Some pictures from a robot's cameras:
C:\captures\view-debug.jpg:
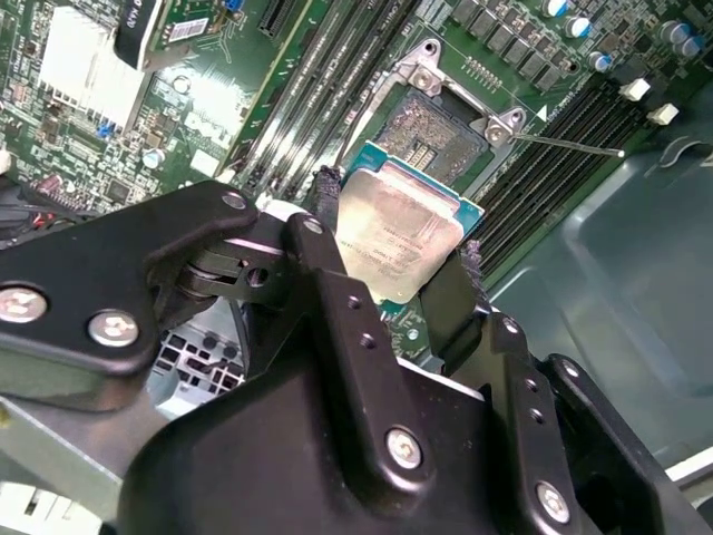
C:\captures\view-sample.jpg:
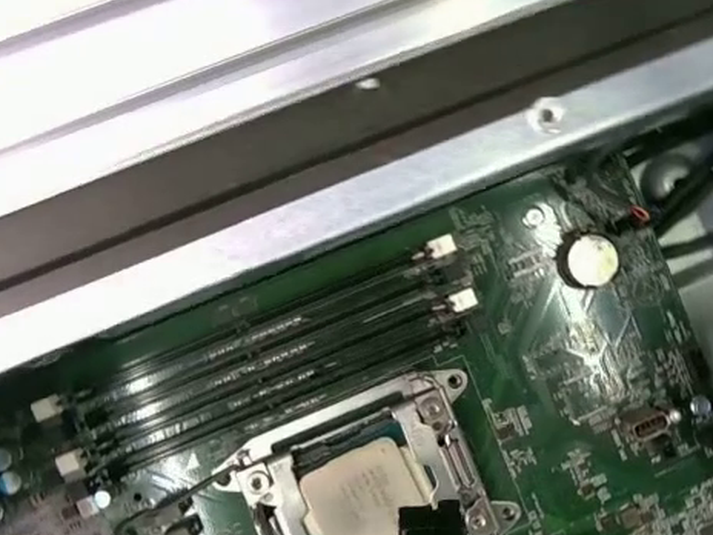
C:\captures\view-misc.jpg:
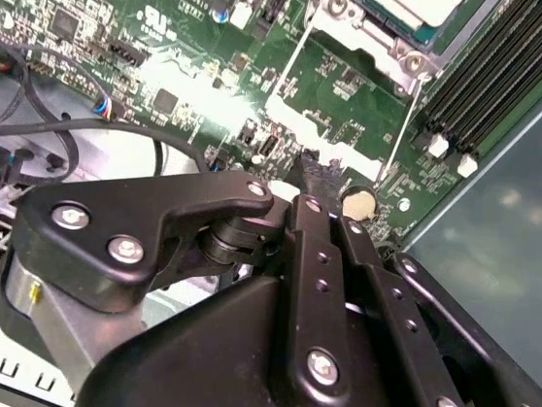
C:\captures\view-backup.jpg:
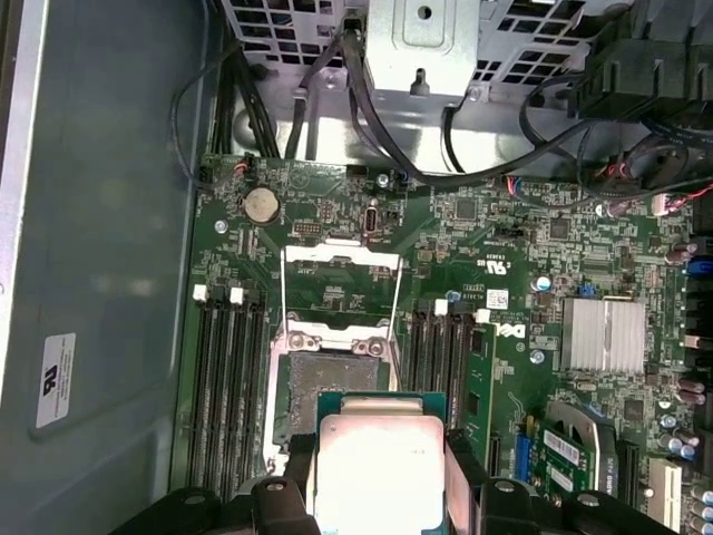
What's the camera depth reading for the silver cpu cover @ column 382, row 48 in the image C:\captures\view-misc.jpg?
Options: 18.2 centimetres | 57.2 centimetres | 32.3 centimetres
18.2 centimetres

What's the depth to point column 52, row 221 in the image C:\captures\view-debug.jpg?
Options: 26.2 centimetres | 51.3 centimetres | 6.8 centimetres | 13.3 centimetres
26.2 centimetres

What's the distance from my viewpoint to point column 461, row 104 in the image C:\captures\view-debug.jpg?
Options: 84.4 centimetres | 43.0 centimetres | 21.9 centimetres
21.9 centimetres

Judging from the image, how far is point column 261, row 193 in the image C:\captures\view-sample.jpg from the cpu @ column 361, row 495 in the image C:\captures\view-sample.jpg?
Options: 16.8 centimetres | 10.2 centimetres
16.8 centimetres

